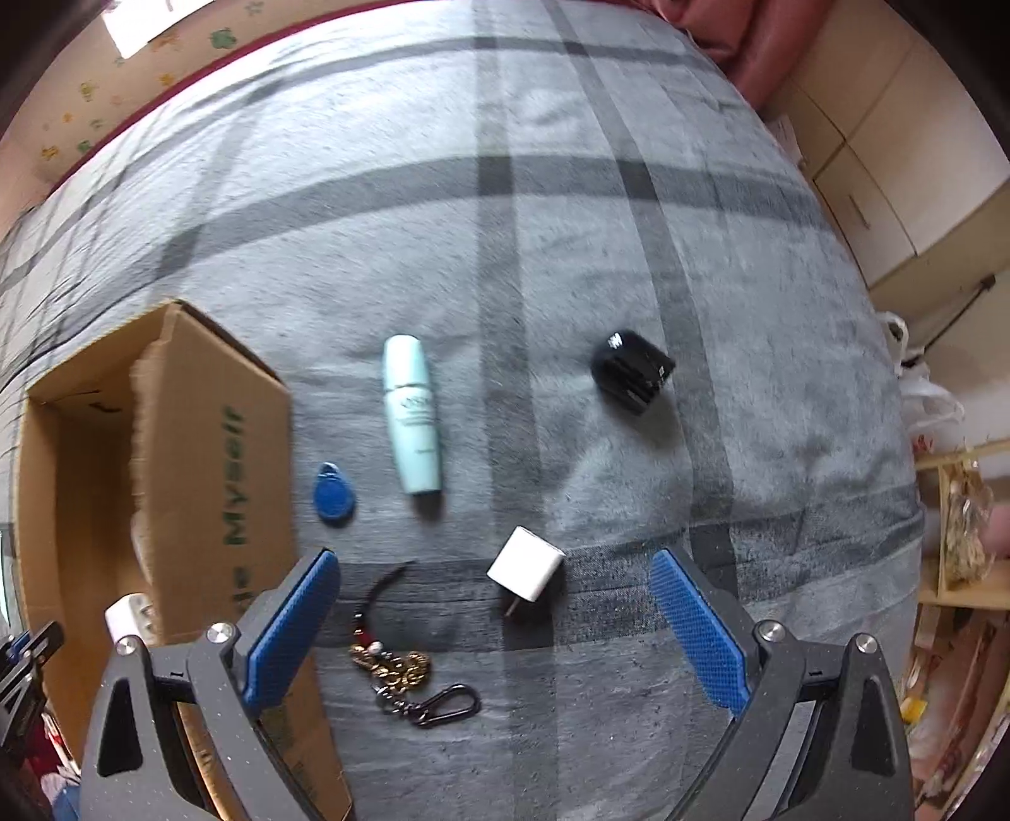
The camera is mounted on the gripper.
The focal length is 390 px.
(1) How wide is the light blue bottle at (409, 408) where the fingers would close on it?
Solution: Close to 2.6 centimetres.
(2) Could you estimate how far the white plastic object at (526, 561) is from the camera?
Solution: 18.1 centimetres, roughly.
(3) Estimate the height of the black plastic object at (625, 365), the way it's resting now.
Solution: It stands 2.8 centimetres high.
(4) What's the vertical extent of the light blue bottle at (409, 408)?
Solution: It's 1.7 centimetres tall.
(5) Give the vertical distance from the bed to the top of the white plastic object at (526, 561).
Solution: It reaches 1.8 centimetres.
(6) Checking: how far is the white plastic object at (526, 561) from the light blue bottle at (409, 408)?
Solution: 9.7 centimetres
